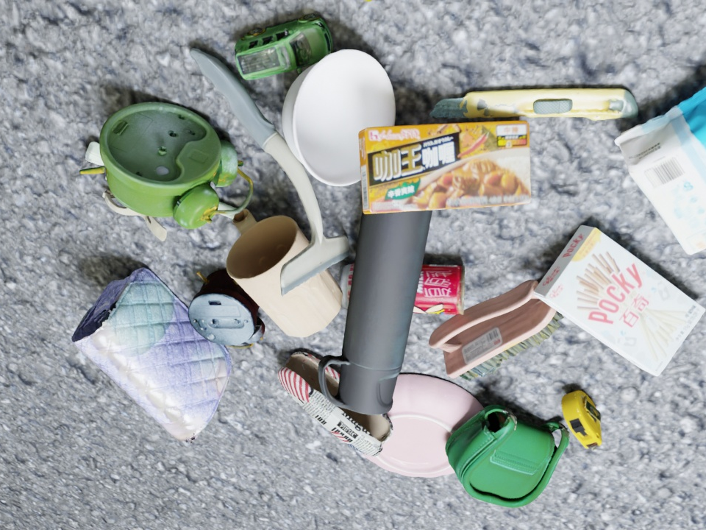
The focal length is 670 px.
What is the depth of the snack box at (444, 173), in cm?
60.4
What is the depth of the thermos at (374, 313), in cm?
67.4
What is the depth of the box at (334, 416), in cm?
85.1
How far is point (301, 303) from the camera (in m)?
0.671
